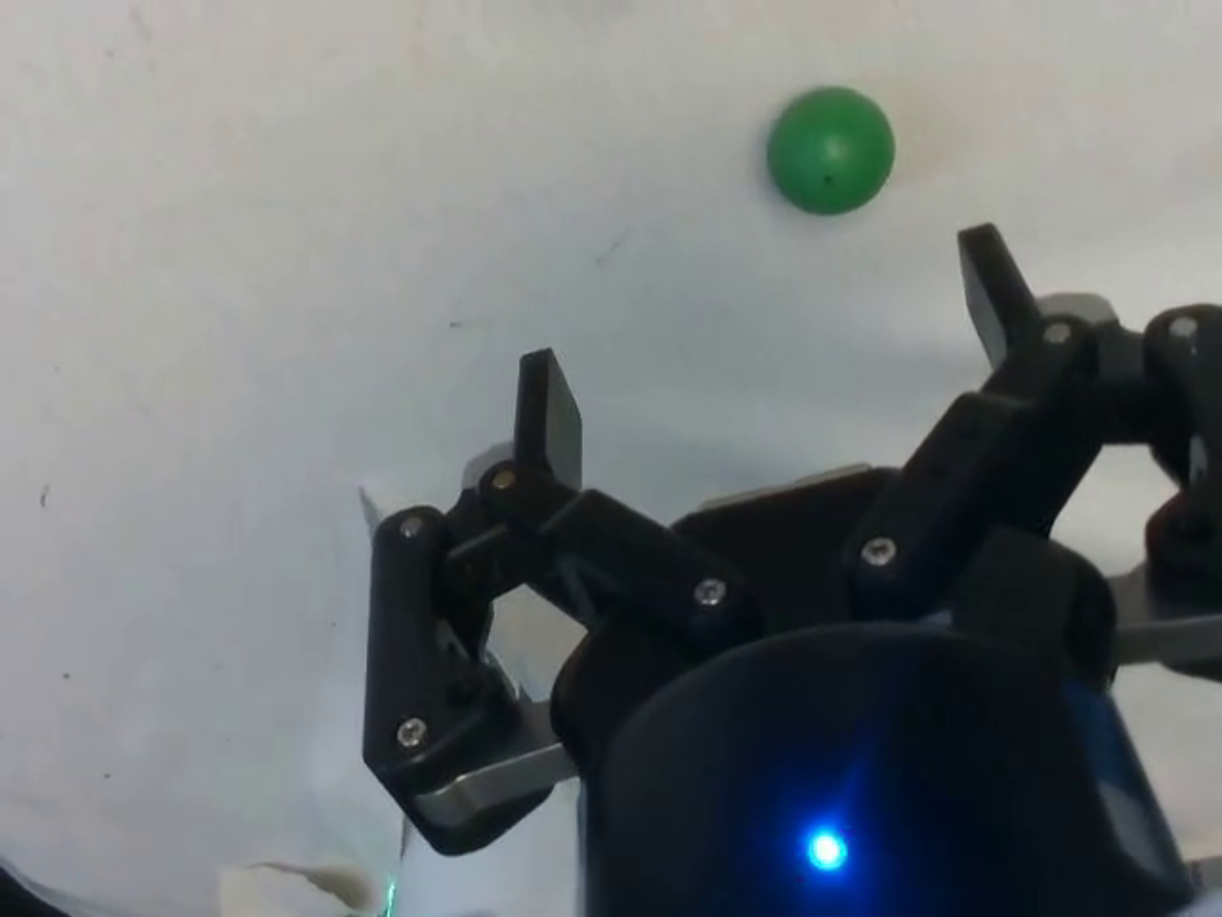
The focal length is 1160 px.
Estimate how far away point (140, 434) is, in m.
0.533
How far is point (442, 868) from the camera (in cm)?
71.3
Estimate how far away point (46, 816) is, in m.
0.723
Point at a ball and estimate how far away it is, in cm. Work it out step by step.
Pixel: (831, 148)
Opposite edges: (766, 150), (894, 150)
Apparent size = 894 - 766 = 128 px
Physical size ≈ 4.4 cm
Distance = focal length · physical size / apparent size = 1160 · 4.4 / 128 = 39.9 cm
